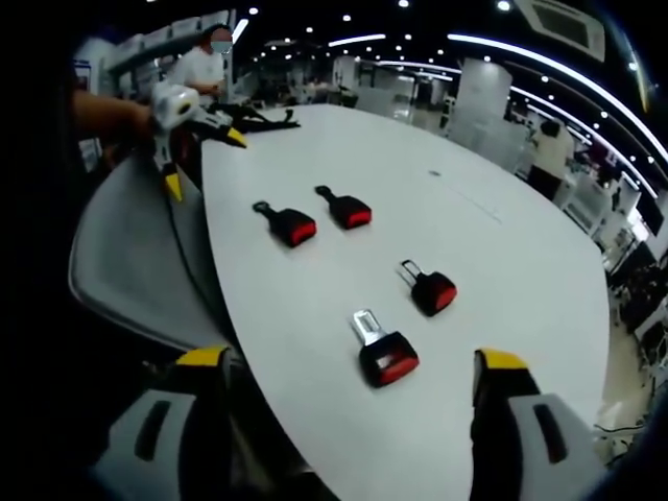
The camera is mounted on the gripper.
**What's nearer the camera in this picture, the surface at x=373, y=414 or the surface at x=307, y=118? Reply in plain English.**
It's the surface at x=373, y=414.

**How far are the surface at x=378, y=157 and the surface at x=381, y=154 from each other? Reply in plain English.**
I'd say 1.2 inches.

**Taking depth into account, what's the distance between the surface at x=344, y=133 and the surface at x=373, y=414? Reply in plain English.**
About 38.3 inches.

